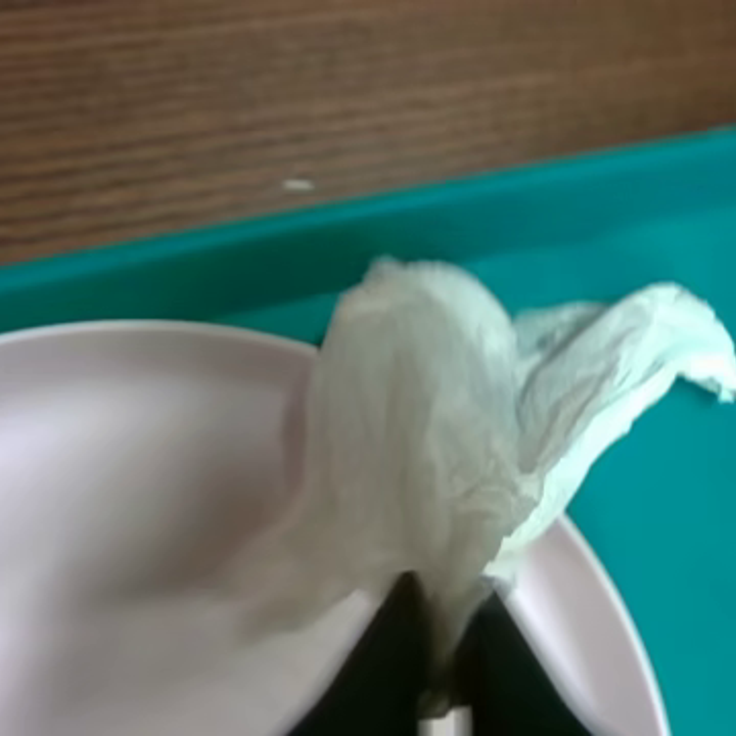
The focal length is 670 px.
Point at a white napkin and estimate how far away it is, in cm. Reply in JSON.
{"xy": [471, 405], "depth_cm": 10.8}
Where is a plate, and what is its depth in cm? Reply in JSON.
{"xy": [43, 473], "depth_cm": 12.0}
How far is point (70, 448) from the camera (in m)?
0.120
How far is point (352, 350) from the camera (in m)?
0.117
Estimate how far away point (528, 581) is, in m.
0.127
